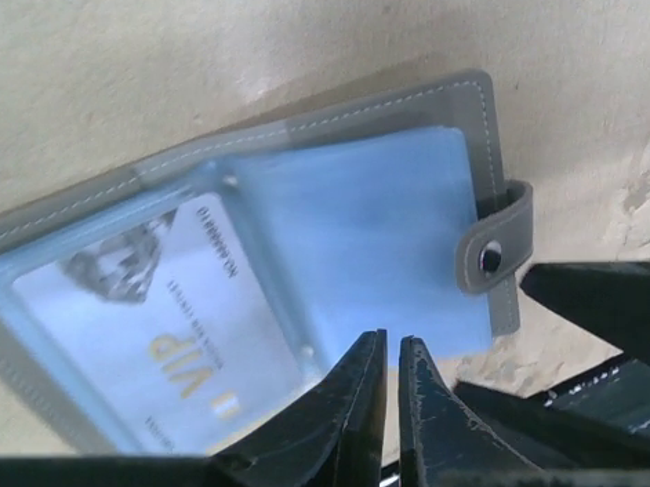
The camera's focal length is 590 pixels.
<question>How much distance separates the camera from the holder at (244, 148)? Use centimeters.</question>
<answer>Its depth is about 17.1 cm.</answer>
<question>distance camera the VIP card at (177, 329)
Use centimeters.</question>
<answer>The camera is 18.4 cm from the VIP card at (177, 329).</answer>
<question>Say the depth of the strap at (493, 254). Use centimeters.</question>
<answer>Roughly 16.2 cm from the viewpoint.</answer>
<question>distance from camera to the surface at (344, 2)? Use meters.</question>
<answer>0.164 m from the camera.</answer>
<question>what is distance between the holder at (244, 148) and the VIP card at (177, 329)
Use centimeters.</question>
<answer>5.8 cm</answer>
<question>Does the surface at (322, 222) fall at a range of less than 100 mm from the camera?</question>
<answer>No</answer>
